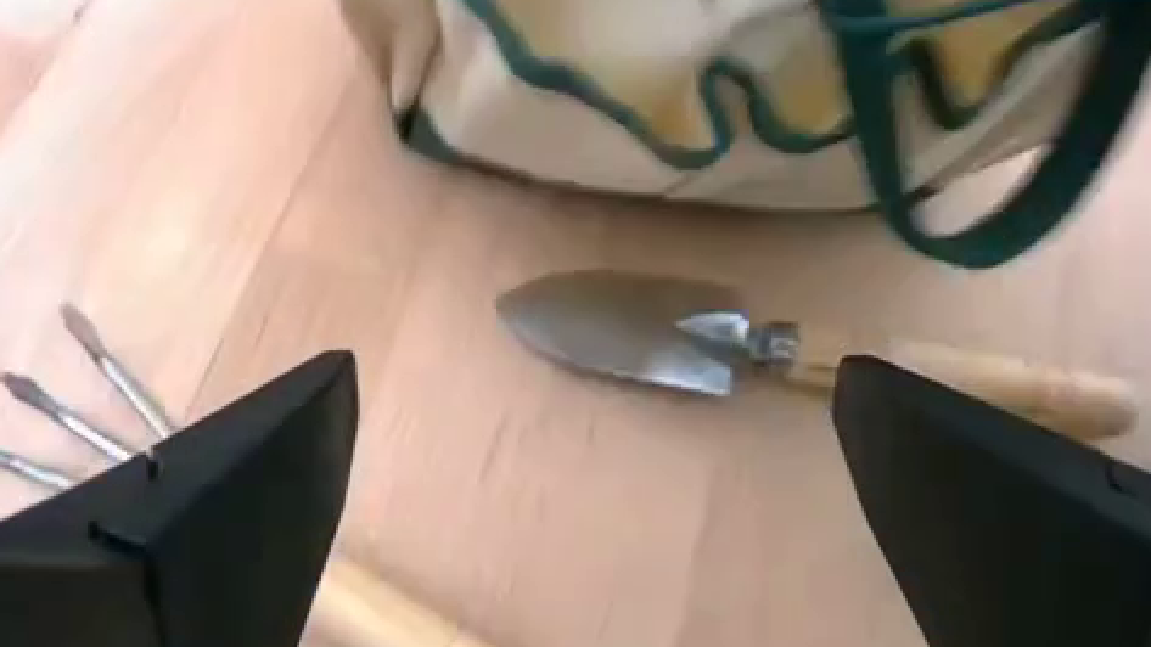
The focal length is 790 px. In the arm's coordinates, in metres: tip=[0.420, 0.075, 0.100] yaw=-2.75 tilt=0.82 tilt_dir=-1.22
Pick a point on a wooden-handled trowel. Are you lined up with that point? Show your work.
Wooden-handled trowel: pixel (779, 349)
Going straight down, the gripper lands at: (557, 509)
Error right in the picture ≈ 0.060 m
Error up in the picture ≈ 0.041 m
Picture right, in the arm's axes = (cos(yaw), sin(yaw)) = (cos(-2.75), sin(-2.75)) = (-0.924, -0.382)
Picture up, in the arm's axes = (-sin(yaw), cos(yaw)) = (0.382, -0.924)
Move = error right × picture right + error up × picture up = 0.060 × (-0.924, -0.382) + 0.041 × (0.382, -0.924) = (-0.040, -0.061) m
Goal = tip + move = (0.420, 0.075) + (-0.040, -0.061) = (0.380, 0.014) m
Length of the move = √((-0.040)² + (-0.061)²) = 0.073 m
Lined up (within 0.02 m)? 0.073 ≥ 0.02, so no
